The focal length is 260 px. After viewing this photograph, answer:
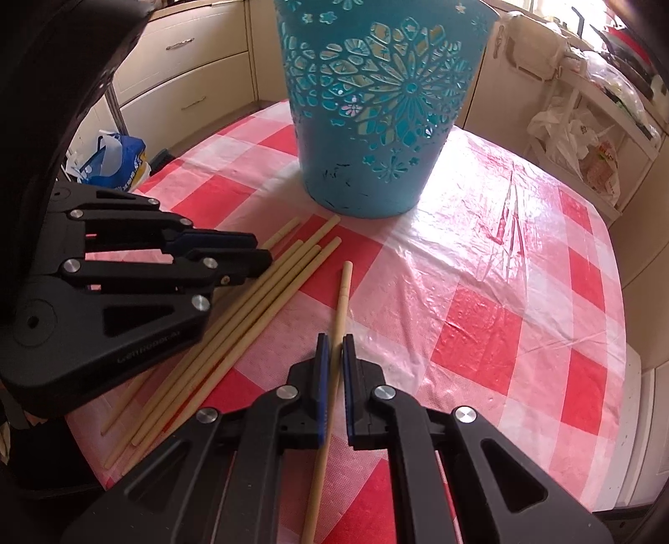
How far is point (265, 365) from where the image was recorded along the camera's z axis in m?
0.124

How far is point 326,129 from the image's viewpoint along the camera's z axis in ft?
0.414

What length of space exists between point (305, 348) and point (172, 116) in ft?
4.163

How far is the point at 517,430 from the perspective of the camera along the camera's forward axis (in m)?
0.101

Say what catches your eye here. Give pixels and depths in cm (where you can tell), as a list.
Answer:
- blue-and-white plastic bag [110,160]
- single chopstick [343,301]: 14.2 cm

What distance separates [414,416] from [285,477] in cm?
7.6

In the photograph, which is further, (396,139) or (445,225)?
(445,225)

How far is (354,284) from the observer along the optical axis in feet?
0.498

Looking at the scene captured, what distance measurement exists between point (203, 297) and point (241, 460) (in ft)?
0.202

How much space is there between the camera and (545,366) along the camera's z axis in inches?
4.74

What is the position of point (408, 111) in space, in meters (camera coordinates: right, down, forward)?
(0.037, -0.088, 0.109)

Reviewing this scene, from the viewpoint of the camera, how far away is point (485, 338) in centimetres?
13.3

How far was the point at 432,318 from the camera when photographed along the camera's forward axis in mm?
141

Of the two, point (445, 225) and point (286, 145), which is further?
point (286, 145)

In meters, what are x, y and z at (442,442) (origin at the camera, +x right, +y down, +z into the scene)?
(0.033, 0.050, 0.063)

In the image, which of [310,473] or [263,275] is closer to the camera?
[310,473]

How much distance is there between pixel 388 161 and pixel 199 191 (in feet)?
0.526

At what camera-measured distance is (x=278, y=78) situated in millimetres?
1007
